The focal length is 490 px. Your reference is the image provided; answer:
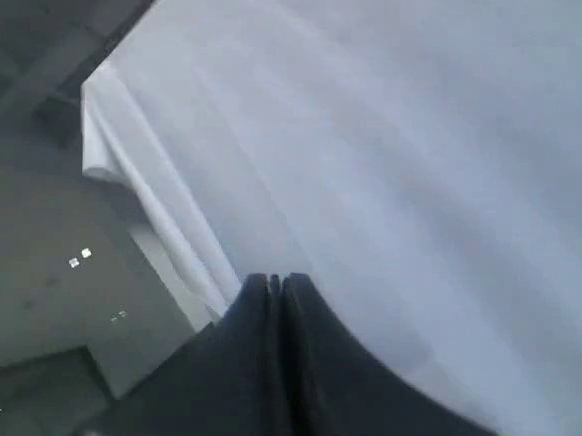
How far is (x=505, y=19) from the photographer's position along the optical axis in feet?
2.09

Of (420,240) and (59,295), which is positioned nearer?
(420,240)

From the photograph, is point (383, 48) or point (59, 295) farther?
point (59, 295)

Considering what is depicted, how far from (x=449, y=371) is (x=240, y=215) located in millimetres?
354

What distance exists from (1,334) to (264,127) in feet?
9.89

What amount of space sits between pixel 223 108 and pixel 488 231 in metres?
0.44

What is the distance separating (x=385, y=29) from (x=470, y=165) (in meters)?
0.23

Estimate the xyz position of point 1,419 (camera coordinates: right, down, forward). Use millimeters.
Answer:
(-1597, 1111, 2770)

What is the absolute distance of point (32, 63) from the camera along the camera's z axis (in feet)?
11.20

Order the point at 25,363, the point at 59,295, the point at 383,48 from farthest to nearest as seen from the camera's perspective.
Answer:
1. the point at 59,295
2. the point at 25,363
3. the point at 383,48

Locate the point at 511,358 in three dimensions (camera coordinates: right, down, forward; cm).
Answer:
(26.7, 17.0, 61.4)

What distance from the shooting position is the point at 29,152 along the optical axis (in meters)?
3.65

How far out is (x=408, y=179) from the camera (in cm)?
67.3

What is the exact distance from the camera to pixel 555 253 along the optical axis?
620 millimetres

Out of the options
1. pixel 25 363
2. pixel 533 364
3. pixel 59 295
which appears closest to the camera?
pixel 533 364

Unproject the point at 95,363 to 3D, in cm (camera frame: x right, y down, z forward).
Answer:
(-128.0, 95.2, 328.5)

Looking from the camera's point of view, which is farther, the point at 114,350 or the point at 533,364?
the point at 114,350

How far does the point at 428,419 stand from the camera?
2.44 inches

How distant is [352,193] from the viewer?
2.273 ft

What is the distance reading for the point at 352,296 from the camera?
67.2cm

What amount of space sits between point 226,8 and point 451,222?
1.635ft

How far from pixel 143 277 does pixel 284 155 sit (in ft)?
9.27

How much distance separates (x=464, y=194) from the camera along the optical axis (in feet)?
2.13
